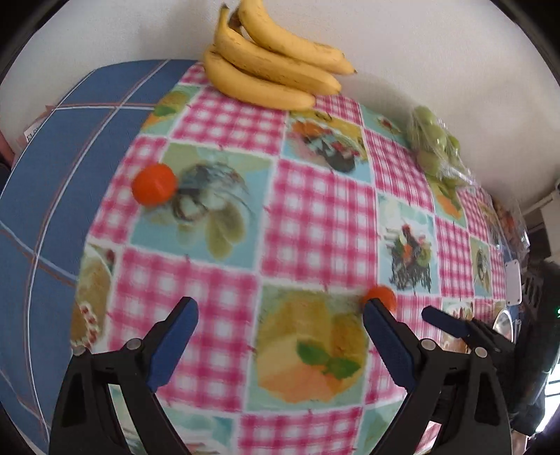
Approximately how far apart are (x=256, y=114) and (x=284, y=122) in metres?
0.037

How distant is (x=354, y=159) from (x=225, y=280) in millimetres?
209

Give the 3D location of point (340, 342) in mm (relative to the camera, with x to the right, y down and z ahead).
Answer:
(57, 94, 177)

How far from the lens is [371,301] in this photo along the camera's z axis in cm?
10.6

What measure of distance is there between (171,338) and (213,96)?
0.937 ft

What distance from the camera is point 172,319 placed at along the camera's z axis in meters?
0.086

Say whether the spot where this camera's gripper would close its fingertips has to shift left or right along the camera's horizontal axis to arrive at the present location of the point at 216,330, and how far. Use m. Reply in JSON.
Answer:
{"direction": "left", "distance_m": 0.050}

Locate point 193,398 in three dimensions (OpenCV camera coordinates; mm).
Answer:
(-70, 129, 131)

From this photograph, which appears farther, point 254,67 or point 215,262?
point 254,67

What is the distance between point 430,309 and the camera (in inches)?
7.06

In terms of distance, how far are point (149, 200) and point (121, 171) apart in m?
0.073

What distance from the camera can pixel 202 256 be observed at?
0.560ft

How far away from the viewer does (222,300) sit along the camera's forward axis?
164 mm

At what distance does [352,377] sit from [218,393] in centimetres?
12.4

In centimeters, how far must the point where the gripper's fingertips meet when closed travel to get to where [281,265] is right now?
5.7

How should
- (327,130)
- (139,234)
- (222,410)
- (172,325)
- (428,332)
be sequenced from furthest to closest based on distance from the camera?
(327,130), (428,332), (139,234), (222,410), (172,325)

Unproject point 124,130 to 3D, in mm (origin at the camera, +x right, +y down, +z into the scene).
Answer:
(-188, -134, 186)

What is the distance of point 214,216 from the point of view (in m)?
0.184

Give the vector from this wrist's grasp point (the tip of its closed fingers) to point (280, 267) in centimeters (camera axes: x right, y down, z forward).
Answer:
(0.1, -1.1, 5.4)

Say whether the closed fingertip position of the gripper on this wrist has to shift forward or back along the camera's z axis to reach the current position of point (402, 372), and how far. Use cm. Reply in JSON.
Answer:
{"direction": "back", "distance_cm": 6.8}

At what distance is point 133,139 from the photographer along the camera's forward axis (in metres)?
0.186

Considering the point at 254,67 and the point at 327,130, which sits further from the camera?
the point at 327,130

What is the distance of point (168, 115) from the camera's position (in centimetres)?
20.5

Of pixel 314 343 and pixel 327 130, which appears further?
pixel 327 130

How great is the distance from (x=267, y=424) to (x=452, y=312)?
282 millimetres

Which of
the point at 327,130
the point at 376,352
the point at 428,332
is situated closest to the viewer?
the point at 376,352

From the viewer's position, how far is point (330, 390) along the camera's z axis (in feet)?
0.523
